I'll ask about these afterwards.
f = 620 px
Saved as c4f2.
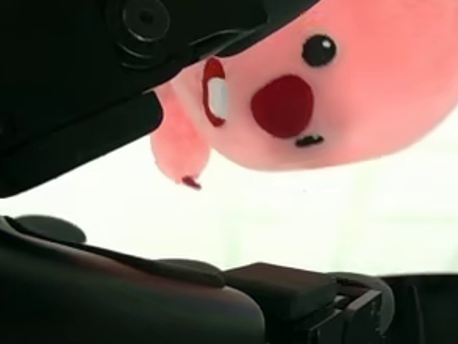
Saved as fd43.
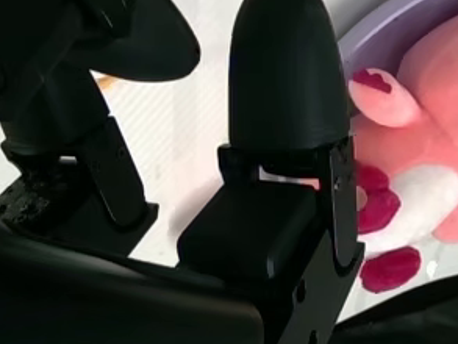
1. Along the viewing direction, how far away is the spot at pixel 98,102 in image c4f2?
0.087 m
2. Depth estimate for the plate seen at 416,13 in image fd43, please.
0.316 m
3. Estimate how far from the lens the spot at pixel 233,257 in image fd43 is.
0.113 m
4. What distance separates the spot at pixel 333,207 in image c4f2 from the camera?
0.428 m
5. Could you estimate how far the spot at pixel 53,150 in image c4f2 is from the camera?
0.085 m
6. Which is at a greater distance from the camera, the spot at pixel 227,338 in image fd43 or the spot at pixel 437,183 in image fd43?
the spot at pixel 437,183 in image fd43
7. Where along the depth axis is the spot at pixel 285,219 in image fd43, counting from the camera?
0.114 m
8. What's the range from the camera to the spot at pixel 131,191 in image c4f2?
0.427 m
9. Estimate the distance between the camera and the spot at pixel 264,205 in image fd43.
0.119 m
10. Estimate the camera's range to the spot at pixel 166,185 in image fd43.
0.350 m
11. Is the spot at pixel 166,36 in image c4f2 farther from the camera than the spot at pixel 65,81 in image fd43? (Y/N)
N
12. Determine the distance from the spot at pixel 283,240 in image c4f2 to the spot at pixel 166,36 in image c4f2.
0.390 m
